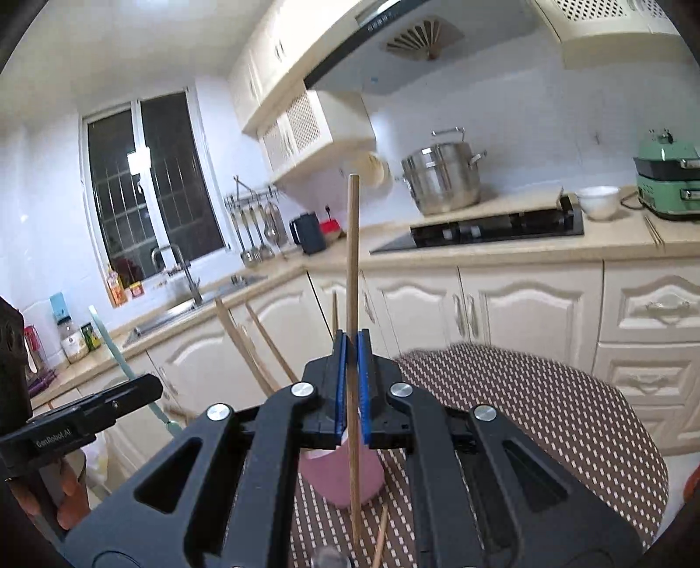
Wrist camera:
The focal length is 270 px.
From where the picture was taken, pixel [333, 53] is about 76 cm away.
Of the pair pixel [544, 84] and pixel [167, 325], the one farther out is pixel [167, 325].
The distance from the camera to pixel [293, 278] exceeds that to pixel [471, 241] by 54 cm.
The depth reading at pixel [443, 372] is 39 cm.
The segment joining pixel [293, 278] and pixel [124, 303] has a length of 109 cm.
